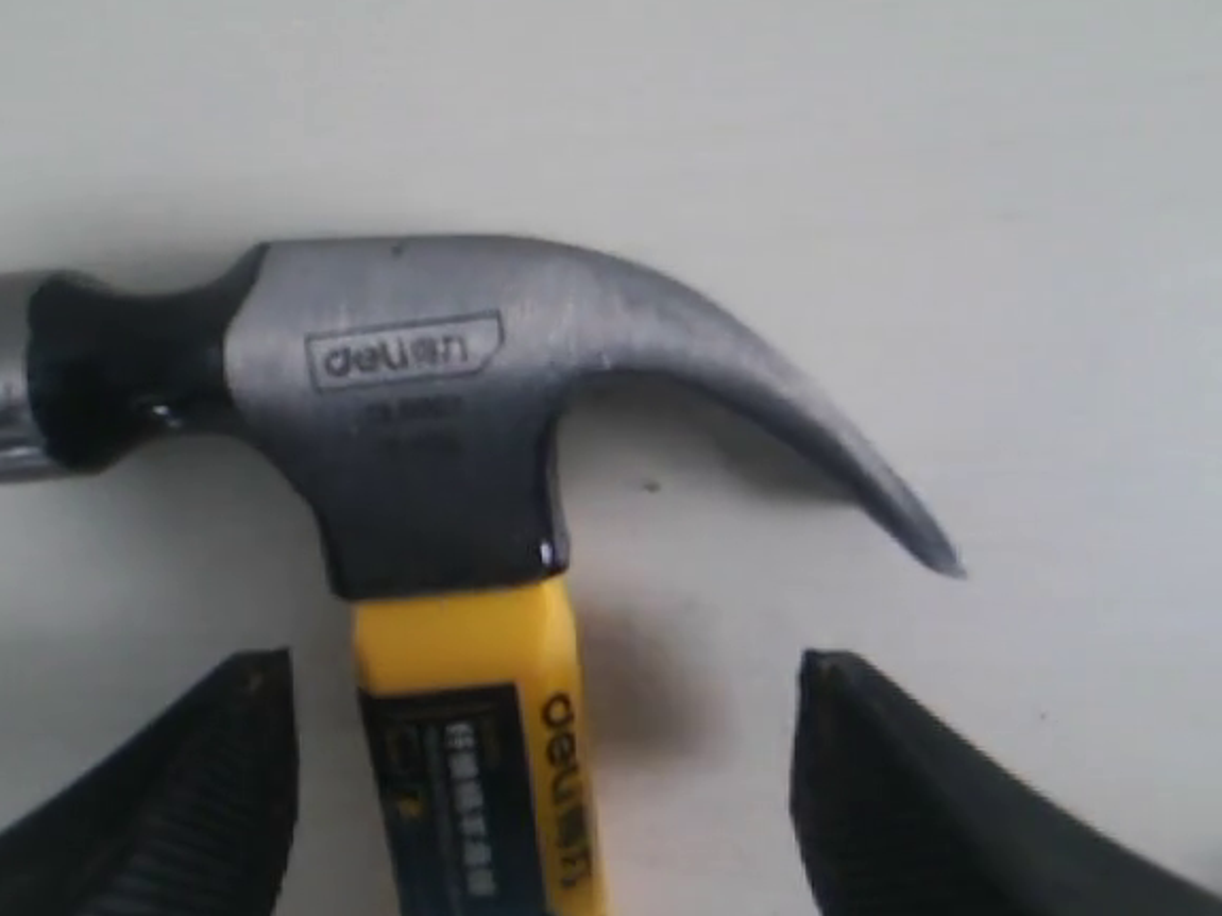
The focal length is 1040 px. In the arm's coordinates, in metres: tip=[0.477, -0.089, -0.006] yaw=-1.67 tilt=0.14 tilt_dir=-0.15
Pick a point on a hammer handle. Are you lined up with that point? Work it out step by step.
Hammer handle: at (468, 676)
Spot straight below the gripper: (552, 727)
Gap right in the image ~ -0.008 m
Gap up in the image ~ 0.013 m
Image right, in the arm's axes = (cos(yaw), sin(yaw)) = (cos(-1.67), sin(-1.67)) = (-0.099, -0.995)
Image up, in the arm's axes = (-sin(yaw), cos(yaw)) = (0.995, -0.099)
Move = gap right * image right + gap up * image up = -0.008 * (-0.099, -0.995) + 0.013 * (0.995, -0.099) = (0.014, 0.007) m
Goal = tip + move = (0.477, -0.089) + (0.014, 0.007) = (0.491, -0.082) m
Distance to move = sqrt(0.014**2 + 0.007**2) = 0.016 m
Lined up (within 0.02 m)? 0.016 < 0.02, so yes
